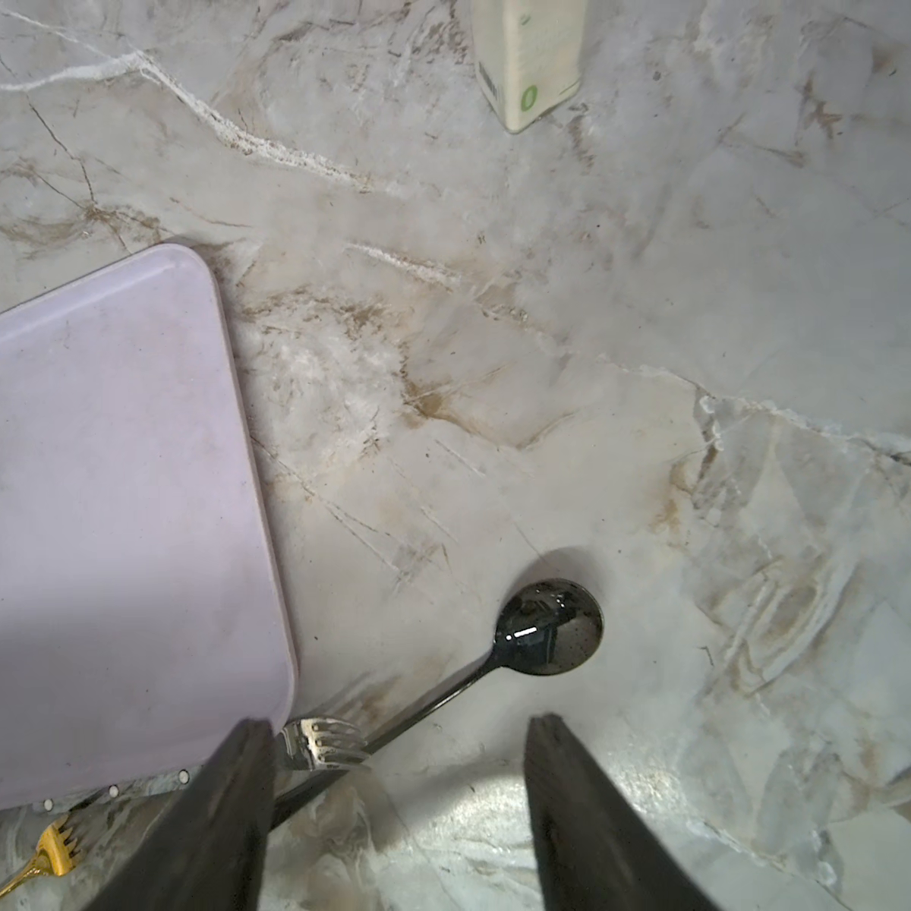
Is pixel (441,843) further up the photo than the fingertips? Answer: Nope
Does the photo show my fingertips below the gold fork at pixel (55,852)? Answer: Nope
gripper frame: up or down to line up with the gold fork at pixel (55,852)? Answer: Down
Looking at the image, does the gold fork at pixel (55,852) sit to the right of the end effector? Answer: Nope
